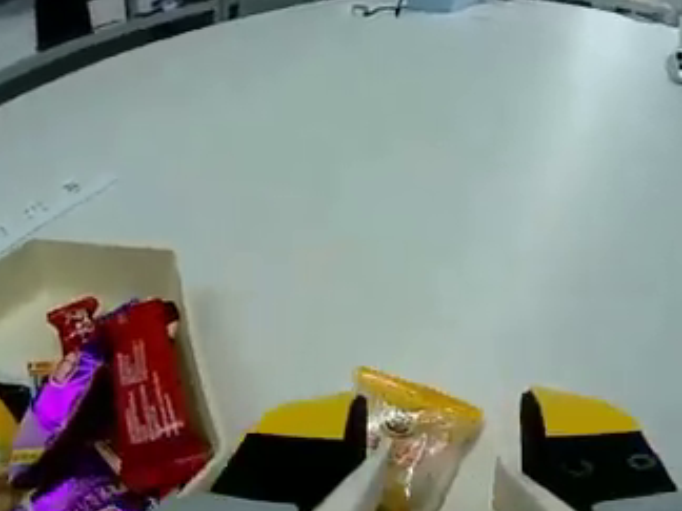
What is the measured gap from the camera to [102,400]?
0.148 metres

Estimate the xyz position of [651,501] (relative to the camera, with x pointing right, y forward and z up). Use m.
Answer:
(0.045, 0.050, -0.042)

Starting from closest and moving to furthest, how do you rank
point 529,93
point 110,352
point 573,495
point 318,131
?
point 573,495, point 110,352, point 318,131, point 529,93

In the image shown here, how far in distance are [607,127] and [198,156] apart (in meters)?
0.386

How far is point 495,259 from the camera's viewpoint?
0.234 meters

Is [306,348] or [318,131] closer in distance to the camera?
[306,348]

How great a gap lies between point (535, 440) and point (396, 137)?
31.9cm

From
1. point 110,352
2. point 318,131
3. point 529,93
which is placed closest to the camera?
point 110,352

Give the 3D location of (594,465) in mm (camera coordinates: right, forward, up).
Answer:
(43, 65, -40)

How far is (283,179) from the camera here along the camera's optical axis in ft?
1.059

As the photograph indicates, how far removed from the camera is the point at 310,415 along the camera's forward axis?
0.110 meters

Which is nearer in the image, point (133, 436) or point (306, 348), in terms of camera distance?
point (133, 436)

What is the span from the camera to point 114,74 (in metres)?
0.670

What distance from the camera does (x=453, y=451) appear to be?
0.147 meters

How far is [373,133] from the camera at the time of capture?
1.236 feet

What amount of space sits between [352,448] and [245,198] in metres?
0.233

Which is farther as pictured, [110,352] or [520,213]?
[520,213]

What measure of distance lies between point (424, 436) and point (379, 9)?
1064 millimetres

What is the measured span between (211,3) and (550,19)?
1770 mm

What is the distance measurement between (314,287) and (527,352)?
0.110 m

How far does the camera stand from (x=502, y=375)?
6.90 inches

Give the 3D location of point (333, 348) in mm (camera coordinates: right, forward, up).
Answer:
(-4, 198, -41)

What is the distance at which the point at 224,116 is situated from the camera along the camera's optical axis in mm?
437
